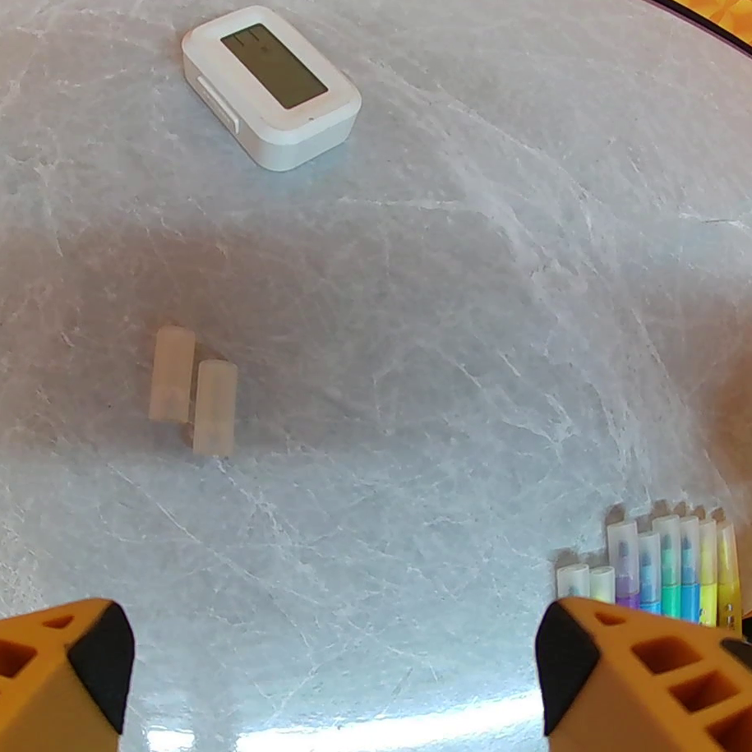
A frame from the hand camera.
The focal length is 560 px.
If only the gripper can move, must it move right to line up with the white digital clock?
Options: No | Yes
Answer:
No
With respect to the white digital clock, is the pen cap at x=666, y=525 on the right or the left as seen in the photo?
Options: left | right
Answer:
right
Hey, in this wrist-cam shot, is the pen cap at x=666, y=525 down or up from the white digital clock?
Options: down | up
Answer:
down
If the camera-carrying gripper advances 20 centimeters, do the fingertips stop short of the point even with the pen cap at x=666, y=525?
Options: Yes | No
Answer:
No
